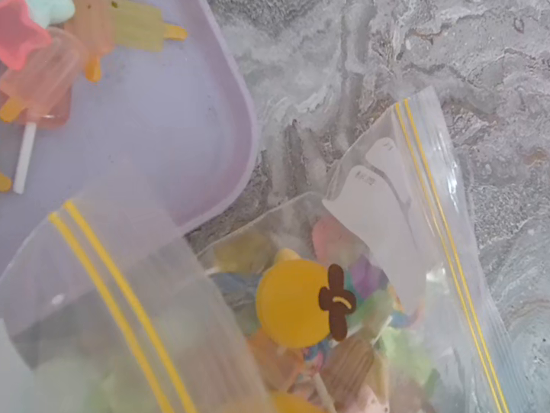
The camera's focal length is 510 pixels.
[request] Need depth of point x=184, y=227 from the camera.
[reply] About 18.1 cm.
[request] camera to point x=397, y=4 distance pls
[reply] About 27.7 cm.
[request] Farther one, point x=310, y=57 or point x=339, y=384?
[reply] Point x=310, y=57.
